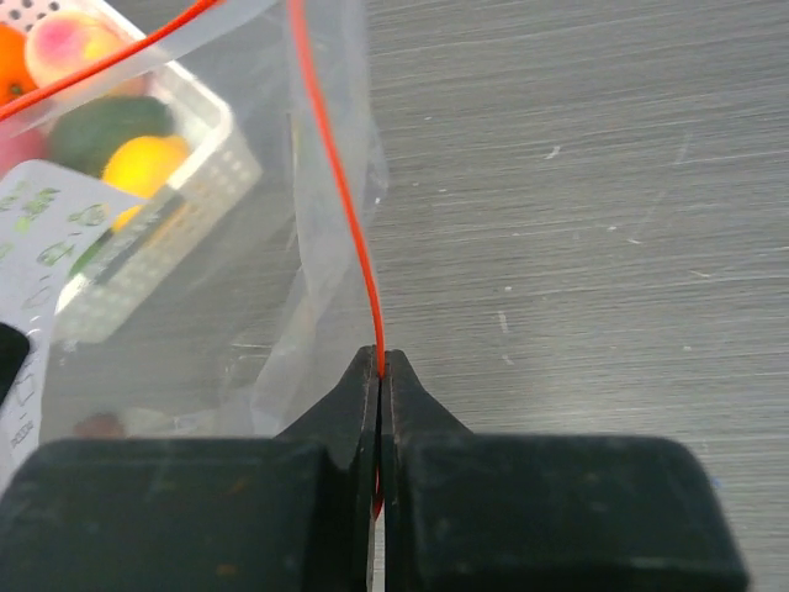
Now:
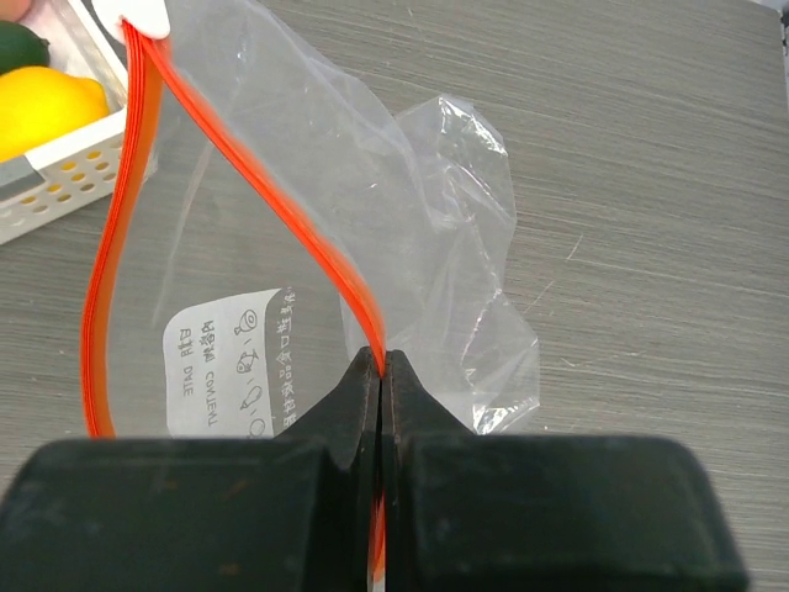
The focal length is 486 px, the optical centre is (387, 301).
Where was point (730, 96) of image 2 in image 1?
out of view
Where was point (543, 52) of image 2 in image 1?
out of view
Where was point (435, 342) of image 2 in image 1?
[541, 283]
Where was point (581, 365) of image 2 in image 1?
[718, 273]
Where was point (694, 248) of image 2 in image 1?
out of view
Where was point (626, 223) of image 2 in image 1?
[746, 103]
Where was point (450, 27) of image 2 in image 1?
out of view
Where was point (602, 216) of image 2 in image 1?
[711, 105]
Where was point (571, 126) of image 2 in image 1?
[650, 21]
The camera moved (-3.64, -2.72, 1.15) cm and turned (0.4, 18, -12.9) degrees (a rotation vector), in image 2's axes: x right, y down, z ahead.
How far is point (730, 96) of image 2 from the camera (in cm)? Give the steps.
Same point in image 1: out of view, so can't triangulate
Estimated depth ≈ 47.4 cm
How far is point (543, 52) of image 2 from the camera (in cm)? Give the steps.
Same point in image 1: out of view, so can't triangulate
Estimated depth ≈ 43.4 cm
